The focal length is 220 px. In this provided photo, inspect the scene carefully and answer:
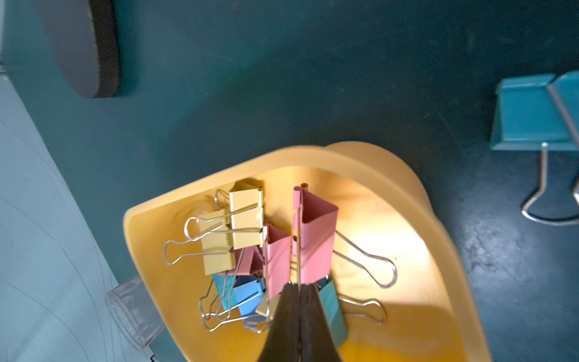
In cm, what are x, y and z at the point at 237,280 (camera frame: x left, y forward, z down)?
(4.9, 21.1, 8.8)

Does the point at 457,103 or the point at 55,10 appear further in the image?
the point at 55,10

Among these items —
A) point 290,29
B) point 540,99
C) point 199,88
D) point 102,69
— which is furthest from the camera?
point 102,69

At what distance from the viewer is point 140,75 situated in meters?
0.22

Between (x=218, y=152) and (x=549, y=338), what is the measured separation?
0.24 m

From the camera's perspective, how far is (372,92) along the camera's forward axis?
116 millimetres

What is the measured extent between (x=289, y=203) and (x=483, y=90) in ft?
0.41

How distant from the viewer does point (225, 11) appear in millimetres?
148

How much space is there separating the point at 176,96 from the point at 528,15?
235mm

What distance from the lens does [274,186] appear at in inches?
6.69

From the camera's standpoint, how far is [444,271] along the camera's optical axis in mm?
61

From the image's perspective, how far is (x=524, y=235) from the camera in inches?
3.99

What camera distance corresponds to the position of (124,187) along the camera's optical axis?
0.34m

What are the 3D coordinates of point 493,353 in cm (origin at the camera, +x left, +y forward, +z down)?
(-11.9, 12.6, 9.4)

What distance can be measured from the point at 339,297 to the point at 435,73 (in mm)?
152

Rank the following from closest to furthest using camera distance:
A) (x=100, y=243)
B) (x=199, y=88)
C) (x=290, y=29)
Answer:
1. (x=290, y=29)
2. (x=199, y=88)
3. (x=100, y=243)

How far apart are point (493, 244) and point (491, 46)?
88 millimetres

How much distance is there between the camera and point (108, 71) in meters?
0.23

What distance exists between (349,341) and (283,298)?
122 mm

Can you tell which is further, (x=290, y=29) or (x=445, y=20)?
(x=290, y=29)

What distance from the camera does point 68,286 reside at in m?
0.50

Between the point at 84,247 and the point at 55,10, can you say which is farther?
the point at 84,247

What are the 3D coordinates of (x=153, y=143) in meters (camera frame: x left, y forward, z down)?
(0.157, 0.252, -0.041)
